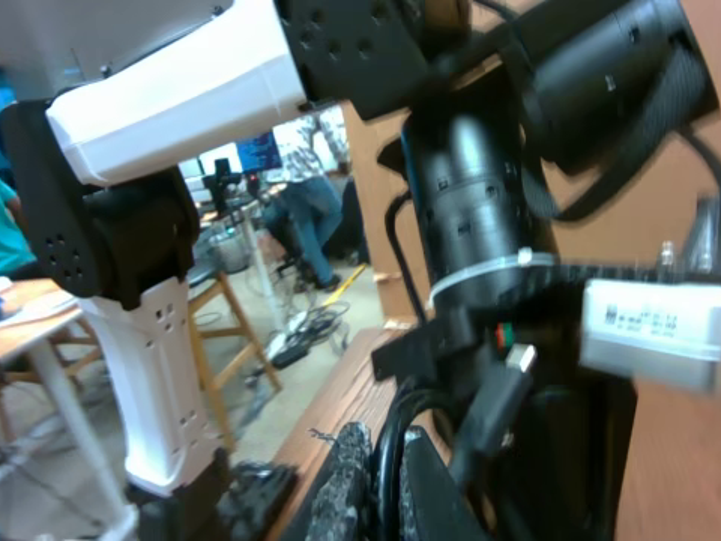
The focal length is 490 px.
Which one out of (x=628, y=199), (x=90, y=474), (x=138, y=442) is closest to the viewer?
(x=138, y=442)

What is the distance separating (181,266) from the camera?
0.392 metres

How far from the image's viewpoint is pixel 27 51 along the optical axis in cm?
386.8

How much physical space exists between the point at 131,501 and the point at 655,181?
829 mm

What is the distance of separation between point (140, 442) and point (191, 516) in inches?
3.39

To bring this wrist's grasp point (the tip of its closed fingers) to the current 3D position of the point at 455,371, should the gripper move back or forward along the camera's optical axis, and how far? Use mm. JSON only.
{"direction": "forward", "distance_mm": 68}

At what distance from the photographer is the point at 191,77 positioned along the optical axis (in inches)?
10.04

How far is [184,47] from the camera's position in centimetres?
25.4

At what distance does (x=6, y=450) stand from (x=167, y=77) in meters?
3.036

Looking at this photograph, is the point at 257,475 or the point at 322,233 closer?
the point at 257,475

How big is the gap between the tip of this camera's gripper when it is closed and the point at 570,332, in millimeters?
104

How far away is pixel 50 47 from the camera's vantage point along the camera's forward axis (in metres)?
3.812

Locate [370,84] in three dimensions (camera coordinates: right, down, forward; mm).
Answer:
(4, -77, 202)

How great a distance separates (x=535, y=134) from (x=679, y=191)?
72.5 cm

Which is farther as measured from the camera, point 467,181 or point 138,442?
point 138,442

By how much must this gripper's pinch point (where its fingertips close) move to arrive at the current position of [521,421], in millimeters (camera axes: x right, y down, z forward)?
(47, 17, 66)

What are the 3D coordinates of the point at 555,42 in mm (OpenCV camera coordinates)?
(74, -87, 180)

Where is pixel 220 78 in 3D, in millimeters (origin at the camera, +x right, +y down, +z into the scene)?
(-69, -94, 245)

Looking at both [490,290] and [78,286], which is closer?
[490,290]

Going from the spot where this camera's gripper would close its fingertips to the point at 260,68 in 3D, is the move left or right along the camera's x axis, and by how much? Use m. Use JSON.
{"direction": "left", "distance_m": 0.053}

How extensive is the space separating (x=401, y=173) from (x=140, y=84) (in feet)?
0.512

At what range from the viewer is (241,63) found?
23.4 cm

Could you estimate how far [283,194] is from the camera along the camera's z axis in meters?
3.394

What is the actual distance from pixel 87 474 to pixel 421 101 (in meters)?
2.603

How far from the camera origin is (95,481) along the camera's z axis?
7.254 ft

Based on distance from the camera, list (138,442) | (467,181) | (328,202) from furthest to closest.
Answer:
(328,202), (138,442), (467,181)

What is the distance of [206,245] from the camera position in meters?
2.278
